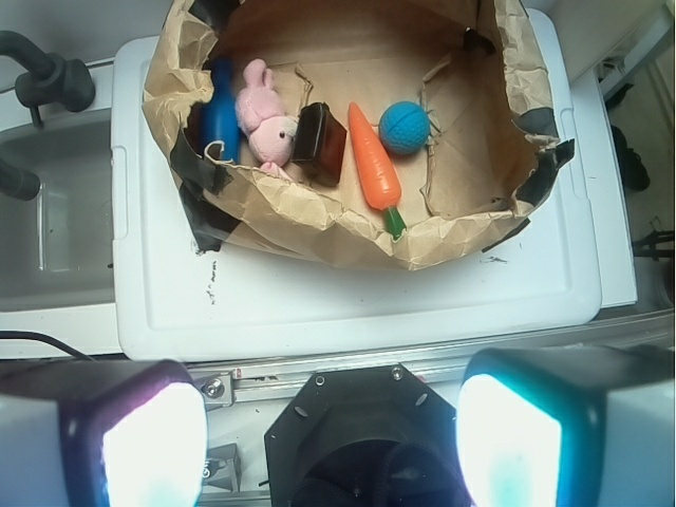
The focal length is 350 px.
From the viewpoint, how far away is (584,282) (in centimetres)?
28.6

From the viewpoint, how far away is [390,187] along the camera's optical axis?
0.918 ft

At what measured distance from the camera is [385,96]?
0.999 feet

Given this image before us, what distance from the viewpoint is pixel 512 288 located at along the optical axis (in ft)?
0.945

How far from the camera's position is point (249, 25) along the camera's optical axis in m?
0.278

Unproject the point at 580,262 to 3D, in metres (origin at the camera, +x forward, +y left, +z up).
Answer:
(0.287, -0.223, -0.003)

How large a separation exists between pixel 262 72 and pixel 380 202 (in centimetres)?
14.0

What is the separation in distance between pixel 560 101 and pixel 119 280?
0.423 meters

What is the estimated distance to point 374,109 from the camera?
30.4cm

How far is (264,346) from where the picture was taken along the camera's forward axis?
289 mm

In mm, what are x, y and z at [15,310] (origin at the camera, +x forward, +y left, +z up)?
(303, 287, -48)

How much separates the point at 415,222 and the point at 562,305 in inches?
5.65

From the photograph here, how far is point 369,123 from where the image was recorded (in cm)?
29.5

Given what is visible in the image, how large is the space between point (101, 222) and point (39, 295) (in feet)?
0.297

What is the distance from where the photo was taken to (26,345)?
0.982ft

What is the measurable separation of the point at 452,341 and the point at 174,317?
0.235 metres

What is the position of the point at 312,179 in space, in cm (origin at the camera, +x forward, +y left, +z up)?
(29.1, 0.8, 6.6)

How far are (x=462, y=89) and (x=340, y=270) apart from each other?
0.194 meters
